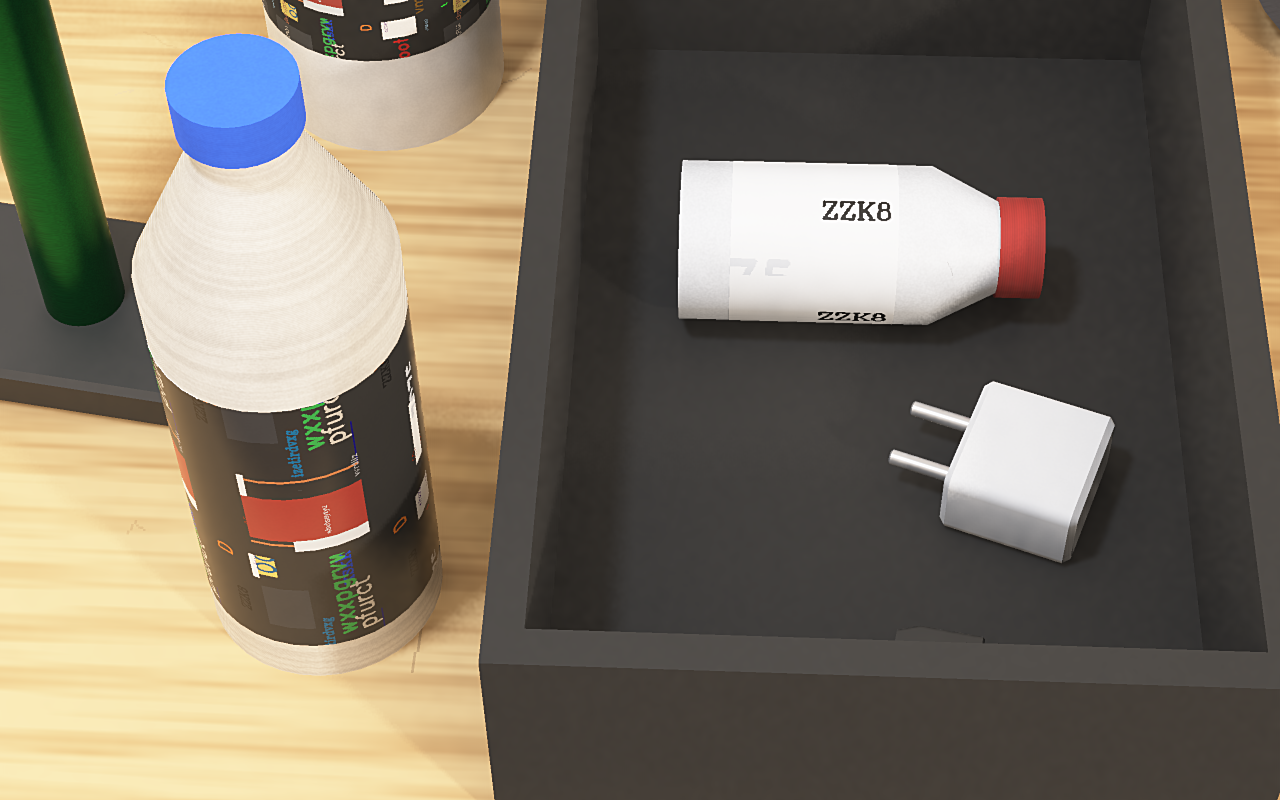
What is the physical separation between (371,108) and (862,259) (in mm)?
174

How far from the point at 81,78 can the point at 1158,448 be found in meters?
0.37

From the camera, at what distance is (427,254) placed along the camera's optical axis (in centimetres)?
79.8

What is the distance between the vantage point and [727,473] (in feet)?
2.42

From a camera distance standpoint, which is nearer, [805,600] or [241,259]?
[241,259]

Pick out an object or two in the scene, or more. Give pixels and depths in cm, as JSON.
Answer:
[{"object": "charger", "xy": [1019, 469], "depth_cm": 70.9}]

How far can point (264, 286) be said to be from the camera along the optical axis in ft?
1.93

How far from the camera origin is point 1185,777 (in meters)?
0.64

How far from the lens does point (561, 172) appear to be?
0.71 m

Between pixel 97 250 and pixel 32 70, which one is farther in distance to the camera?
pixel 97 250

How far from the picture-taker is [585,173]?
801mm

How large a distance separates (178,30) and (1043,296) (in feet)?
1.01

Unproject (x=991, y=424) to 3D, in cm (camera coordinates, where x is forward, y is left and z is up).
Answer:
(71.9, -9.9, -0.7)

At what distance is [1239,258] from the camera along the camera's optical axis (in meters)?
0.69

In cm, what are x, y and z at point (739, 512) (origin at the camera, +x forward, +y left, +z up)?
(73.0, -2.8, -3.2)

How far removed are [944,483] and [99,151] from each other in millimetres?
304

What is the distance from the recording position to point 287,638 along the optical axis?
0.69 m

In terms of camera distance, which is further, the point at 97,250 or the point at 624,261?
the point at 624,261
